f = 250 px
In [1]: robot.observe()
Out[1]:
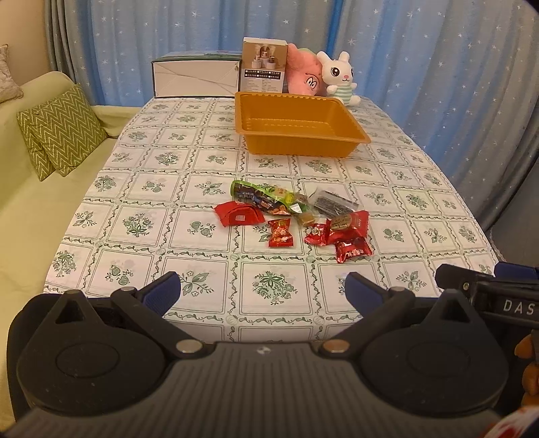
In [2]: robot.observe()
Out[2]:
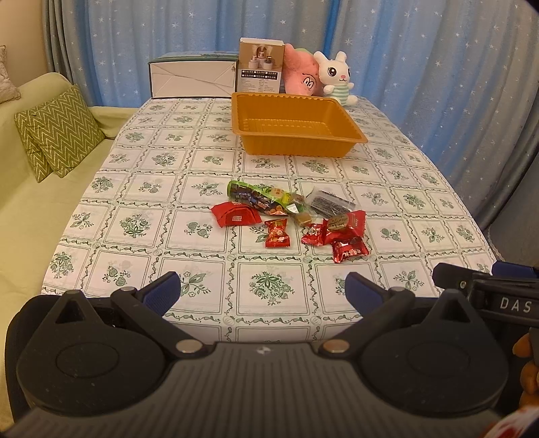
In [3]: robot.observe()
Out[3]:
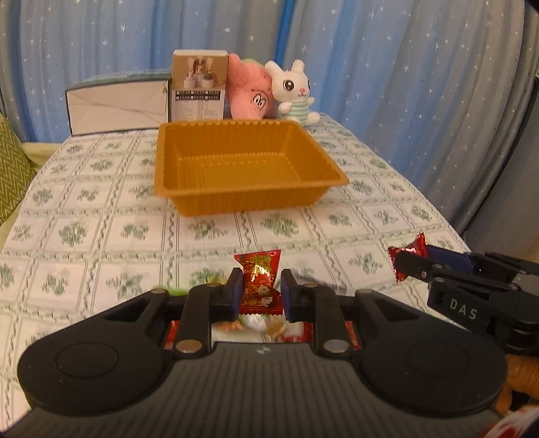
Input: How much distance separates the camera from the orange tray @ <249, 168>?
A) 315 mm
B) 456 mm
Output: B) 456 mm
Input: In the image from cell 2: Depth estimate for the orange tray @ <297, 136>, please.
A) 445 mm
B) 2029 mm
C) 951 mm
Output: A) 445 mm
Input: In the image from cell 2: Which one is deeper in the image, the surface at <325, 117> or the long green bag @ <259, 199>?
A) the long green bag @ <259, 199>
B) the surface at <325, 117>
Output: B) the surface at <325, 117>
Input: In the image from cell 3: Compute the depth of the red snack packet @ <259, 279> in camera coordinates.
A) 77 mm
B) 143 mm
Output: B) 143 mm
